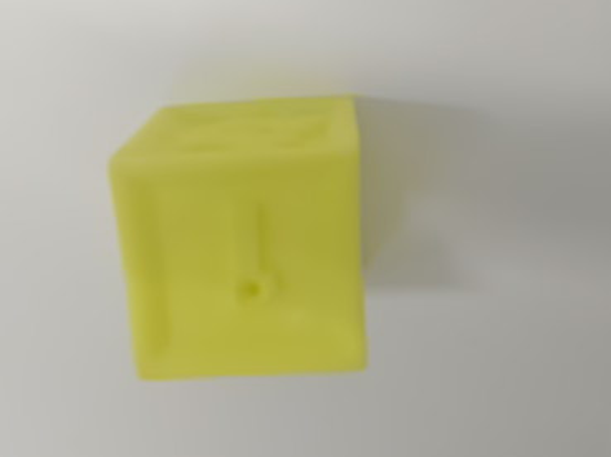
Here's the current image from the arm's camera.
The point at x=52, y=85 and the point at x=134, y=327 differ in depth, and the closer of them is the point at x=134, y=327.
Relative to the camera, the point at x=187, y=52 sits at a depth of 222 millimetres.
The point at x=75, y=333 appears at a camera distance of 252 millimetres.
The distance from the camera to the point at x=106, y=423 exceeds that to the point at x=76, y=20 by 41 millimetres.
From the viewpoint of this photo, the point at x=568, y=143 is 228 millimetres away.
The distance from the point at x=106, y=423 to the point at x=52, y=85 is 104 millimetres.
